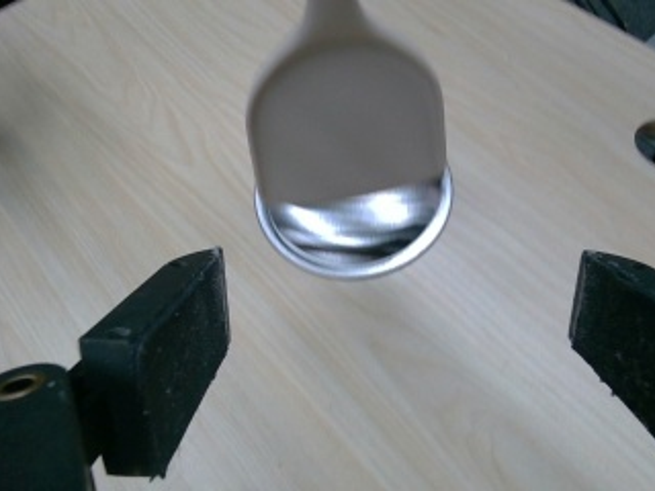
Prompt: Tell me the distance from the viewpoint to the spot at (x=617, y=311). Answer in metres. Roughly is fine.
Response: 0.08 metres

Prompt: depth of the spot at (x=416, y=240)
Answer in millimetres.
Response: 310 millimetres

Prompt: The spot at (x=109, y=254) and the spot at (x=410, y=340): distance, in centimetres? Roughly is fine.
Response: 23 centimetres

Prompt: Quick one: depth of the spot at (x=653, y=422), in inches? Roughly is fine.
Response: 3 inches

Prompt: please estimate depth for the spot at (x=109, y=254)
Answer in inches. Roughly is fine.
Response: 13 inches

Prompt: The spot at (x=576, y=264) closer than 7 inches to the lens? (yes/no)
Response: no

